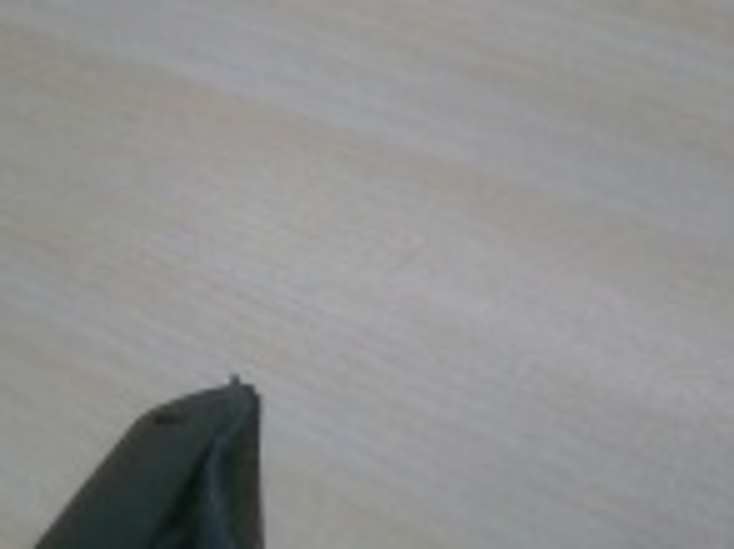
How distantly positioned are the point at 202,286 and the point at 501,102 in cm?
5.6

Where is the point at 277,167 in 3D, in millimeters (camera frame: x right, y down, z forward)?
(-14, -17, 183)

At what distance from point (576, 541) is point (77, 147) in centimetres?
11.4

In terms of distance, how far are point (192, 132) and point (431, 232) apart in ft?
0.163

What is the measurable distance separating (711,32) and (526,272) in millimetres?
47

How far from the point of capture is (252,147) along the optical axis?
7.34 inches

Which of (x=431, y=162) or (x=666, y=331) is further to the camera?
(x=431, y=162)

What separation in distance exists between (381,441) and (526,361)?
24mm

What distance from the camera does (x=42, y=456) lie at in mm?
175

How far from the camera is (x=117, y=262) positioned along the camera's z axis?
18.6cm

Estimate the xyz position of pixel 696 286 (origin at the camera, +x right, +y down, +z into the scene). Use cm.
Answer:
(4.6, 0.2, 14.9)

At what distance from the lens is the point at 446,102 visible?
0.177 meters

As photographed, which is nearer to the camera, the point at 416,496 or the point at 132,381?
the point at 416,496

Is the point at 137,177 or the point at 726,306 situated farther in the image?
the point at 137,177

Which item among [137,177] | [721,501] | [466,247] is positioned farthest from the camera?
[137,177]

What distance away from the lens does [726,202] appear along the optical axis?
0.503ft

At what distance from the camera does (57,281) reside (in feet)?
0.620

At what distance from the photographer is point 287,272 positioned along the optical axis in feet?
0.571

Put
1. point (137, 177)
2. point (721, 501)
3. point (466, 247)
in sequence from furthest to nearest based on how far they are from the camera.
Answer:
1. point (137, 177)
2. point (466, 247)
3. point (721, 501)

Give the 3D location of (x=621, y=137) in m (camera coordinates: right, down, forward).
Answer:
(0.038, -0.020, 0.163)

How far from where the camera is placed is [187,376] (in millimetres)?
172

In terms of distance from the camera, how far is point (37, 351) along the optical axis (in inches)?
7.26

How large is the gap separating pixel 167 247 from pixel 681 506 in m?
0.094
